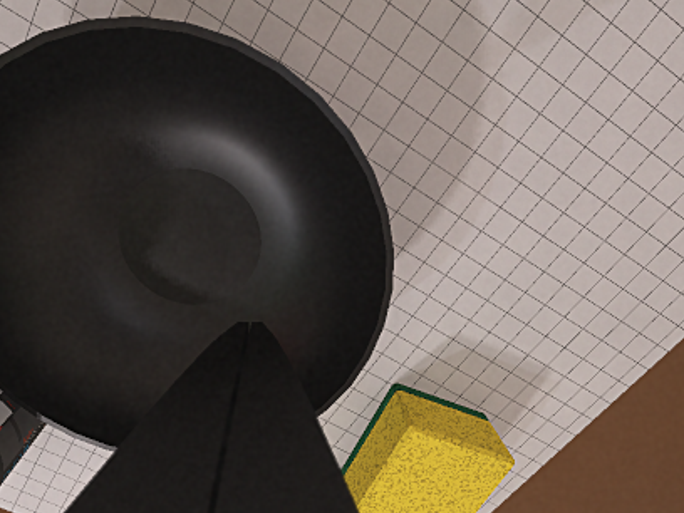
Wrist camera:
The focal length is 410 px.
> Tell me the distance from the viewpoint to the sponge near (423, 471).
9.2 inches
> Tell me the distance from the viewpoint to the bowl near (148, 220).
7.8 inches
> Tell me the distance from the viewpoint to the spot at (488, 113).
8.2 inches
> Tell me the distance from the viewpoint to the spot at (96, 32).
4.9 inches
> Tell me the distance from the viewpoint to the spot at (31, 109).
5.8 inches
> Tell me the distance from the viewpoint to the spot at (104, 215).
7.6 inches
